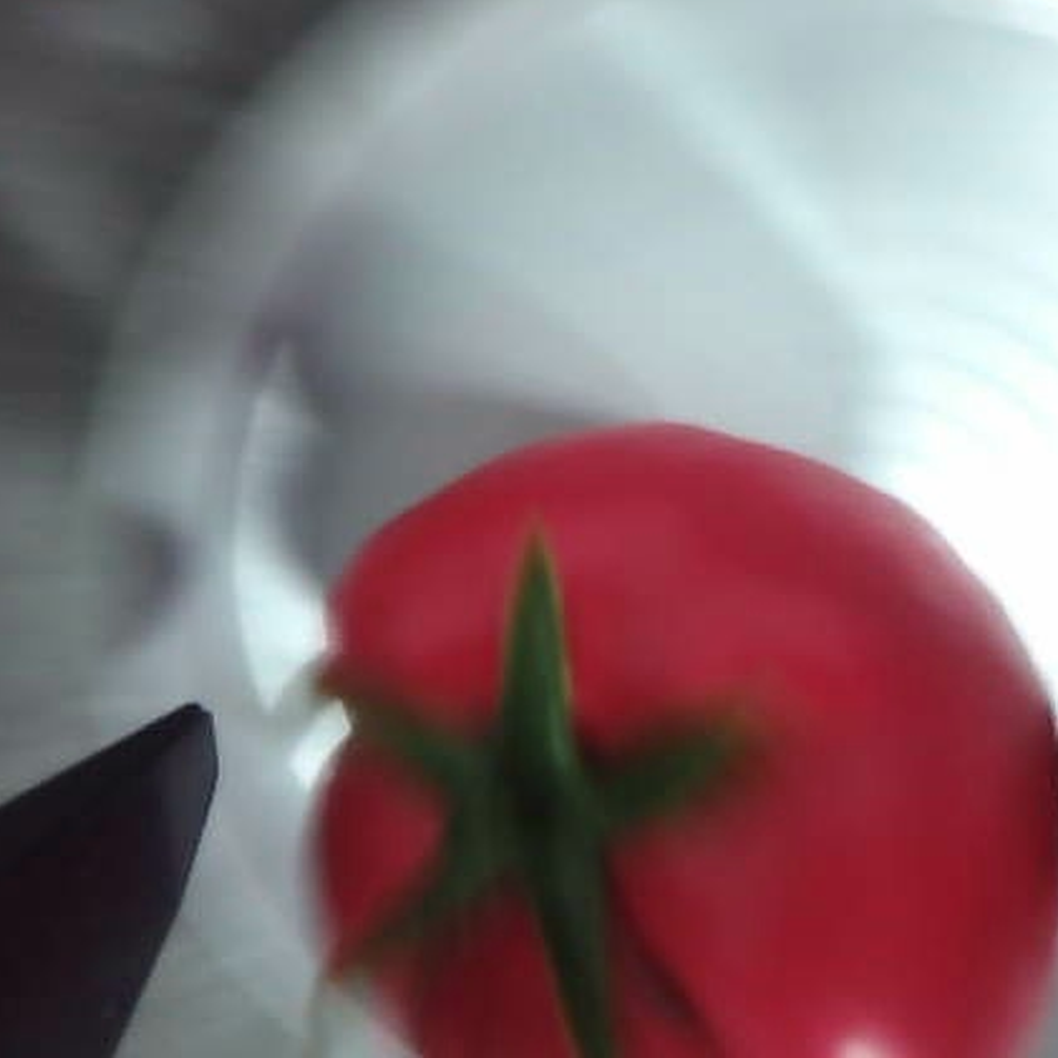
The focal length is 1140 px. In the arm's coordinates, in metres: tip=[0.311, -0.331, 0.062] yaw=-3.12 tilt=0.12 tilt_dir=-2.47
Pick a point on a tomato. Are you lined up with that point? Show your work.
Tomato: pixel (840, 893)
Going straight down, the gripper lands at: (652, 729)
Error right in the image ≈ 0.014 m
Error up in the image ≈ -0.001 m
Image right, in the arm's axes = (cos(yaw), sin(yaw)) = (cos(-3.12), sin(-3.12)) = (-1.000, -0.022)
Image up, in the arm's axes = (-sin(yaw), cos(yaw)) = (0.022, -1.000)
Move = error right × image right + error up × image up = 0.014 × (-1.000, -0.022) + (-0.001) × (0.022, -1.000) = (-0.014, 0.001) m
Goal = tip + move = (0.311, -0.331) + (-0.014, 0.001) = (0.297, -0.330) m
Length of the move = √((-0.014)² + 0.001²) = 0.014 m
Lined up (within 0.02 m)? 0.014 < 0.02, so yes
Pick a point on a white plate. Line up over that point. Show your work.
White plate: pixel (973, 177)
Going straight down, the gripper lands at: (652, 729)
Error right in the image ≈ 0.043 m
Error up in the image ≈ 0.056 m
Image right, in the arm's axes = (cos(yaw), sin(yaw)) = (cos(-3.12), sin(-3.12)) = (-1.000, -0.022)
Image up, in the arm's axes = (-sin(yaw), cos(yaw)) = (0.022, -1.000)
Move = error right × image right + error up × image up = 0.043 × (-1.000, -0.022) + 0.056 × (0.022, -1.000) = (-0.042, -0.057) m
Goal = tip + move = (0.311, -0.331) + (-0.042, -0.057) = (0.269, -0.388) m
Length of the move = √((-0.042)² + (-0.057)²) = 0.071 m
Lined up before moving (within 0.02 m)? 0.071 ≥ 0.02, so no
